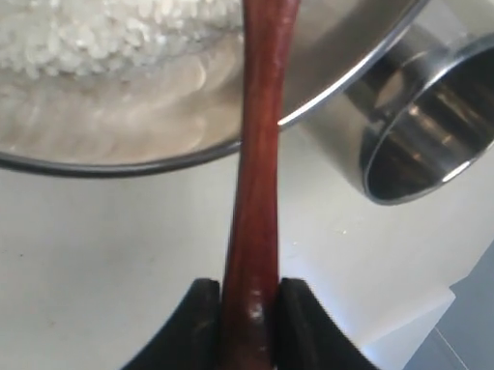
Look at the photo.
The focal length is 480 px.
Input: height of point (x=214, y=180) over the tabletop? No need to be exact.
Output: approximately 0 mm
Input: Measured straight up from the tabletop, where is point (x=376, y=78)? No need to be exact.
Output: approximately 66 mm
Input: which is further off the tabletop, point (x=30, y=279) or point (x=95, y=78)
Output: point (x=95, y=78)
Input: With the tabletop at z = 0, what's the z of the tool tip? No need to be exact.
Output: approximately 100 mm
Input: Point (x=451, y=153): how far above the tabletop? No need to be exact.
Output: approximately 73 mm
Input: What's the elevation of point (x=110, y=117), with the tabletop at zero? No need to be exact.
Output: approximately 53 mm
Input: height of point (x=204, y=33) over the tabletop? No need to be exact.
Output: approximately 41 mm
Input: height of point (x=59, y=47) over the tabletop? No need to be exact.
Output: approximately 44 mm
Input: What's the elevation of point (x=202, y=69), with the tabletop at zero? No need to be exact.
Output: approximately 46 mm
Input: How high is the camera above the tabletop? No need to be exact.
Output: approximately 145 mm
